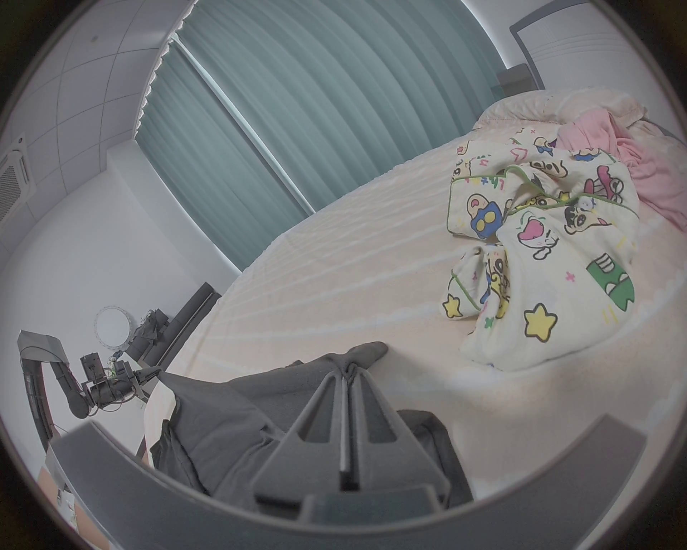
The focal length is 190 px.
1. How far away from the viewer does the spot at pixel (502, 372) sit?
Approx. 0.096 m.
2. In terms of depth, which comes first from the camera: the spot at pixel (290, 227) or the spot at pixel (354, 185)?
The spot at pixel (354, 185).
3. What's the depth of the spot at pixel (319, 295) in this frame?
Approx. 0.332 m.
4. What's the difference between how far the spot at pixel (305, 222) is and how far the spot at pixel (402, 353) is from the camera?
Approx. 0.984 m.
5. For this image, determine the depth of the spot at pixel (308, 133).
Approx. 1.156 m.
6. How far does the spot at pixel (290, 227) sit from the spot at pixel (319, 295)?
Approx. 1.584 m.
